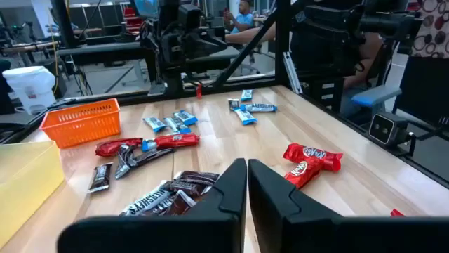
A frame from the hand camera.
Which vertical edge of the picture, left or right, is nearest to the yellow tray at column 31, row 176?
Answer: Left.
Turned upside down, would this picture show the red wrapper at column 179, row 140 on the gripper's left?
Answer: No.
If the image is revealed gradually from the bottom up, which of the red wrapper or the dark brown candy bar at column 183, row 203 appears last?
Answer: The red wrapper.
